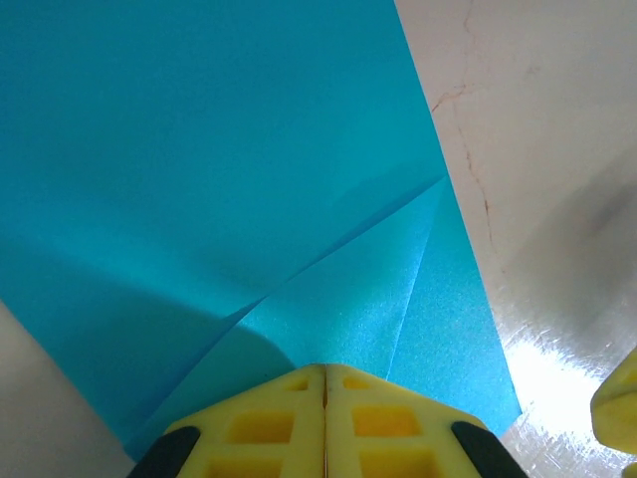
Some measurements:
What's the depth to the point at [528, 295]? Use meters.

0.135

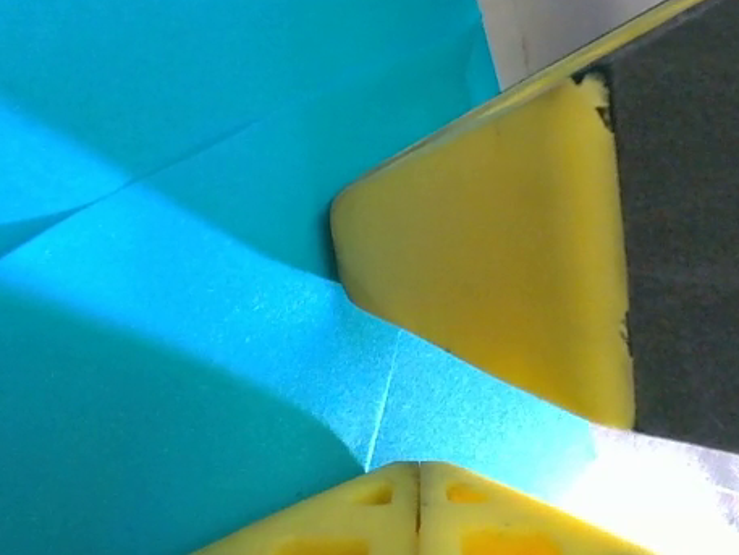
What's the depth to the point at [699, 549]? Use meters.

0.189

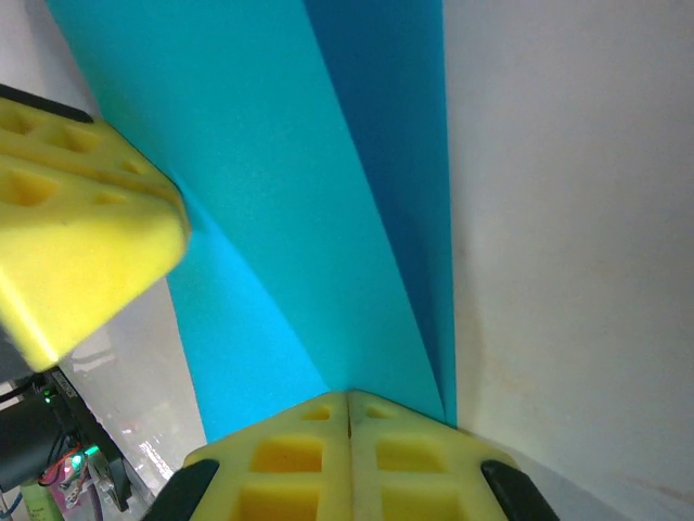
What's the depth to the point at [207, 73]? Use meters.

0.080

